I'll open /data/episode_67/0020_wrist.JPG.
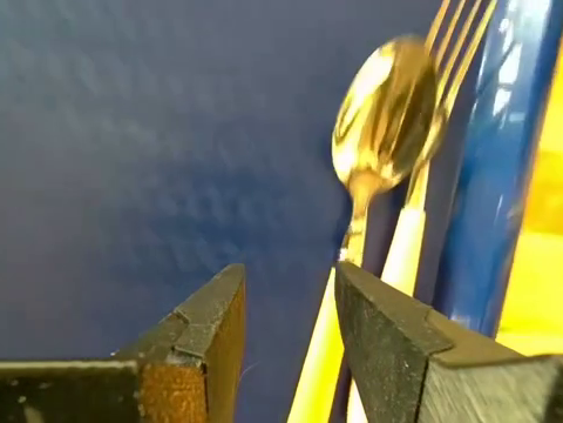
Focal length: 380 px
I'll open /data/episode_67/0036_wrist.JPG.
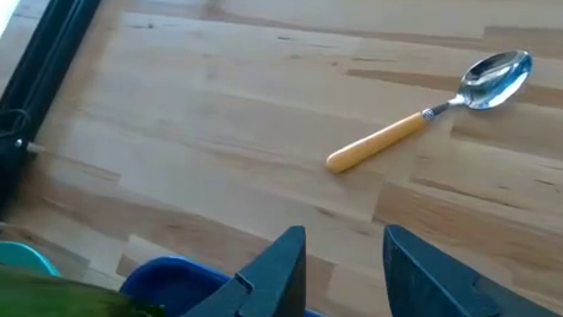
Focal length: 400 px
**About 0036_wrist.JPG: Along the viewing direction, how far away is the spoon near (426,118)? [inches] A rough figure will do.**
14 inches

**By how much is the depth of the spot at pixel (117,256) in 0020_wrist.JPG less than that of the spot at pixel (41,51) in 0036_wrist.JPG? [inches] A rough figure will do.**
17 inches

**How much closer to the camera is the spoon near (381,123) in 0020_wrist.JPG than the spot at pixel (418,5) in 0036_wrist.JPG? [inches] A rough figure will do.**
9 inches

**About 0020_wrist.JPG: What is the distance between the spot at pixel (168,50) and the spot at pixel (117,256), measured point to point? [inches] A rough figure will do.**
3 inches

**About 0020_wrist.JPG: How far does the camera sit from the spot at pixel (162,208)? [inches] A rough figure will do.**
6 inches

